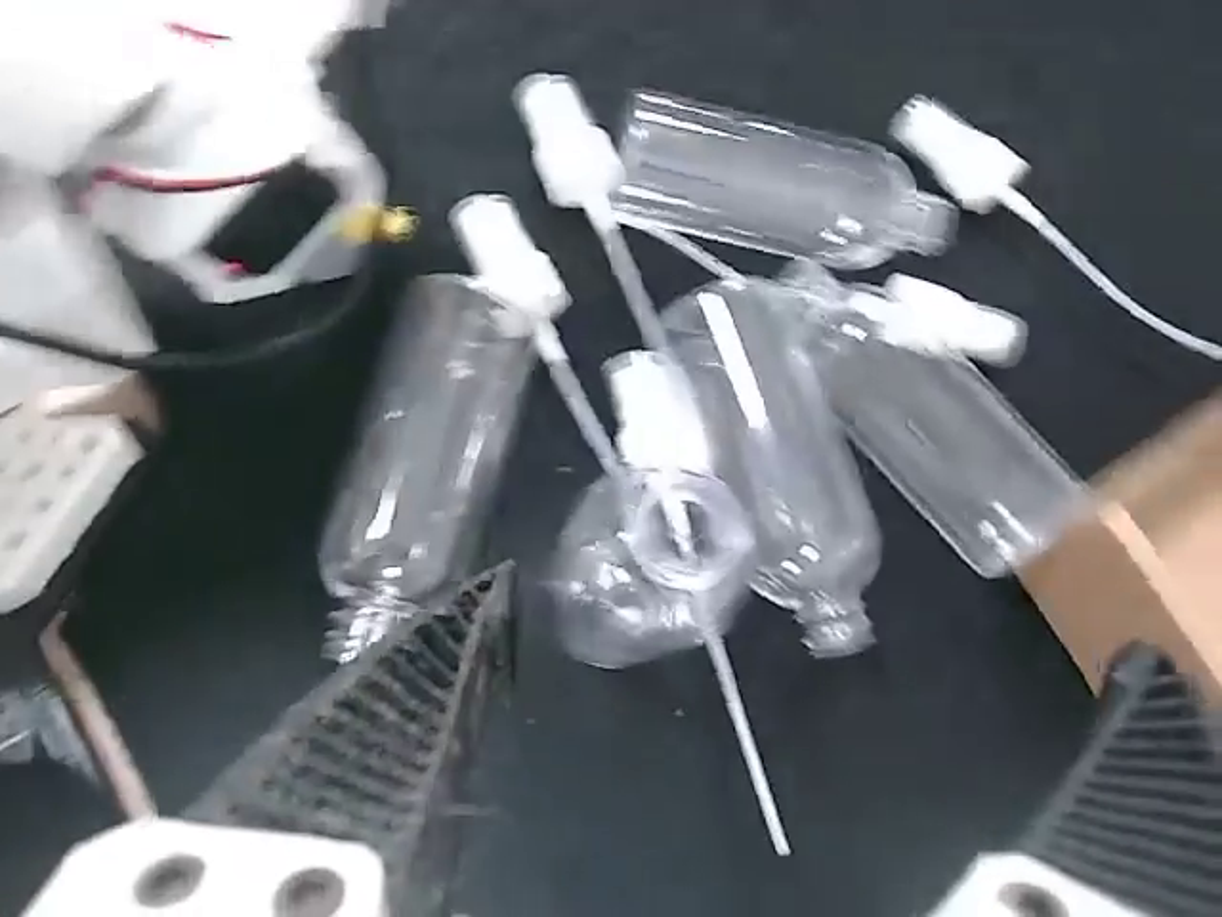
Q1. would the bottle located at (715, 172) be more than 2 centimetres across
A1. Yes.

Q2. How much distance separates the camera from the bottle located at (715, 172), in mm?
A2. It's 297 millimetres away.

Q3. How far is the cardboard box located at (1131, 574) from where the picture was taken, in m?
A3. 0.238 metres or so.

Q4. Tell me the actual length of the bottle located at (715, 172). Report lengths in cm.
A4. I'd say 12.1 centimetres.

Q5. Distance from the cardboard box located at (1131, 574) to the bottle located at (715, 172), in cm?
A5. approx 17.6 centimetres

